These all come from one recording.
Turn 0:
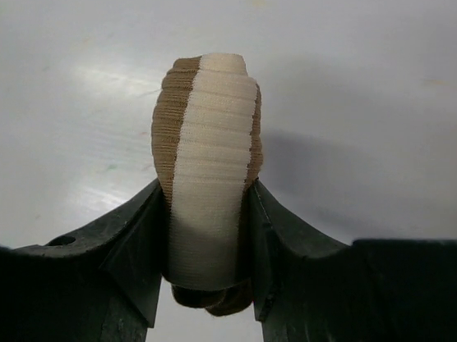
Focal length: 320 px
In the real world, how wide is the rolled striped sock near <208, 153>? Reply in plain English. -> Looks like 38 mm.
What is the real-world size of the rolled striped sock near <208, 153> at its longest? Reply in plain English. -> I make the rolled striped sock near <208, 153> about 88 mm.
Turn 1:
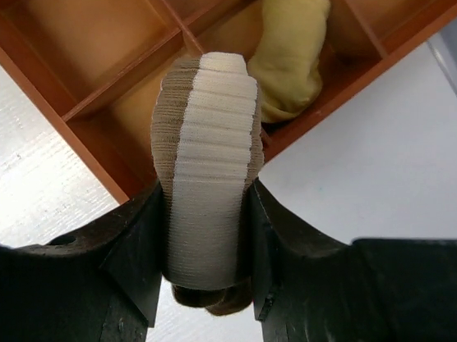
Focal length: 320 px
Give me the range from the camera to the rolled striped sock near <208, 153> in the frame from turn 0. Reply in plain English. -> The depth is 116 mm.
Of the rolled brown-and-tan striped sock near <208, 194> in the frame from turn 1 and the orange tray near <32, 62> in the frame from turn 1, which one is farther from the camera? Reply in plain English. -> The orange tray is more distant.
